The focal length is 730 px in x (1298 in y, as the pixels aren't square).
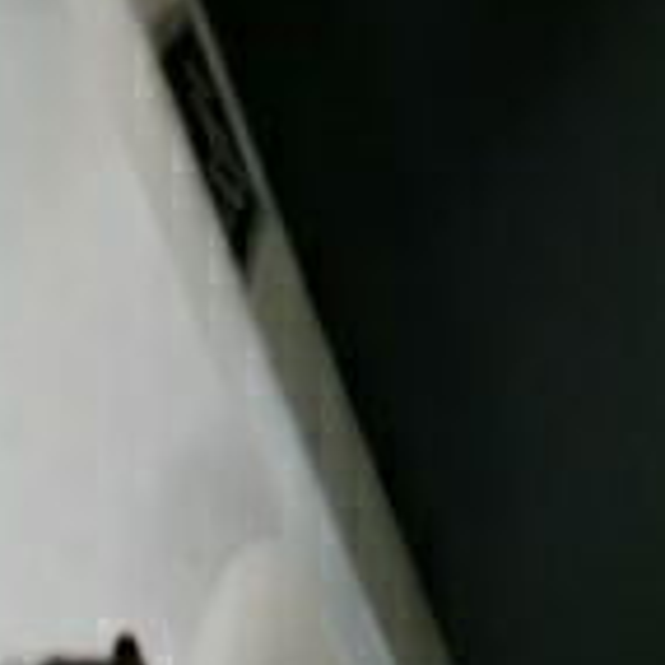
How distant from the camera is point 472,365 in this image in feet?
0.447

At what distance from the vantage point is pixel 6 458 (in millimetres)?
139

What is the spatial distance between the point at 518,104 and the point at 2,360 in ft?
0.308

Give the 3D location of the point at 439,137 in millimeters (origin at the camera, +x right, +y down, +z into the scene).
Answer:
(19, -19, 127)

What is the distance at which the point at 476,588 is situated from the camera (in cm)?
14.6

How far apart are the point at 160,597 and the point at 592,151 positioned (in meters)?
0.094

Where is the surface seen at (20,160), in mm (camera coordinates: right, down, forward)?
(-51, -16, 128)

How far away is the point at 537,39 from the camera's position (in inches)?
4.86

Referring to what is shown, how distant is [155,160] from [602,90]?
0.253 ft

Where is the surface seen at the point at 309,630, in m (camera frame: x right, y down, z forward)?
(-0.004, 0.031, 0.138)

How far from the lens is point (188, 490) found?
0.141 meters

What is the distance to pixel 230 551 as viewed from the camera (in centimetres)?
14.4

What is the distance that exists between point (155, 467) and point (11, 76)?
0.147 ft

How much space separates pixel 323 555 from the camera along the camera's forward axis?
106 millimetres

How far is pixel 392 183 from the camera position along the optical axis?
0.129 metres

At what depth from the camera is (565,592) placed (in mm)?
146

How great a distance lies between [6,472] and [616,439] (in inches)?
4.48

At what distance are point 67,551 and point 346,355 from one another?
0.056m
